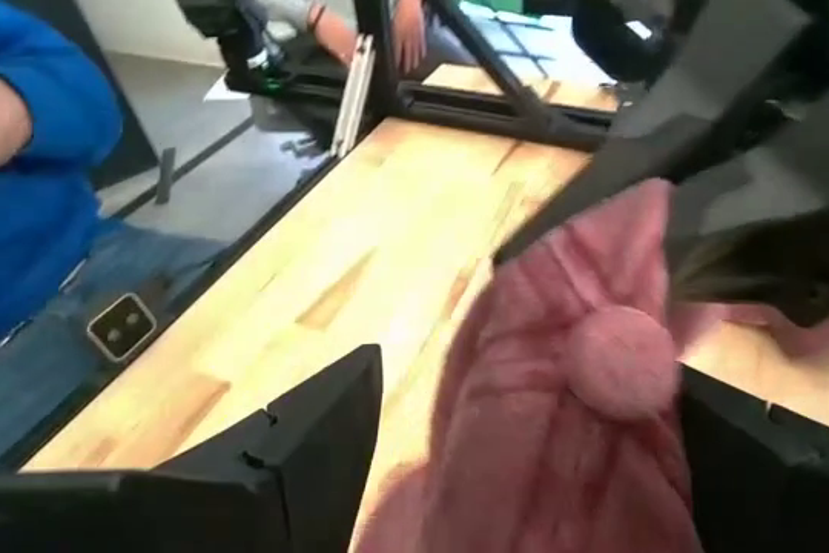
How far am I from the maroon cloth at pixel (551, 476), measured at the fingertips?

~0.039 m

